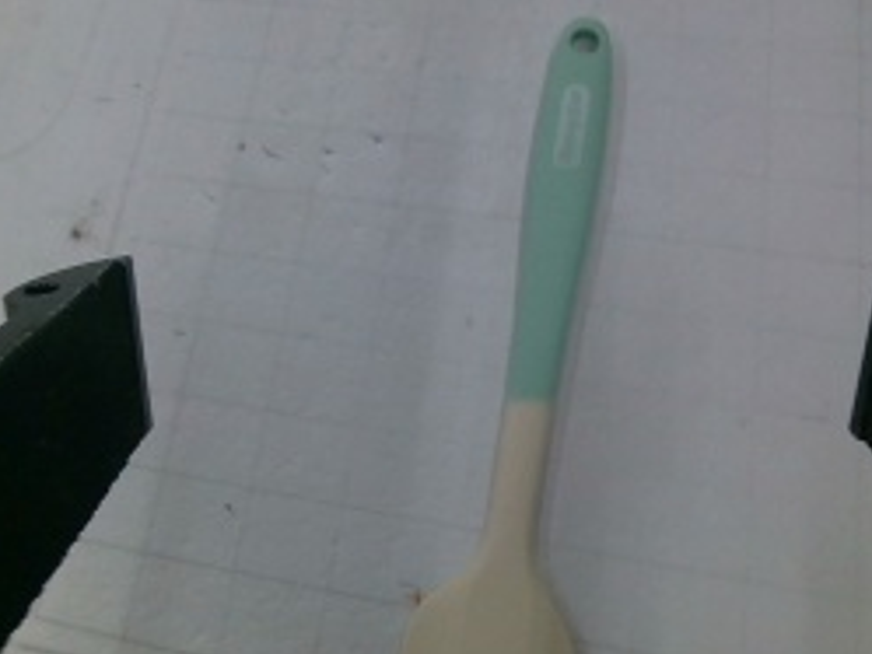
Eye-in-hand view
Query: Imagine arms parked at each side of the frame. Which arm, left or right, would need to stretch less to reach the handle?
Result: right
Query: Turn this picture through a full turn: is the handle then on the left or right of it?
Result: right
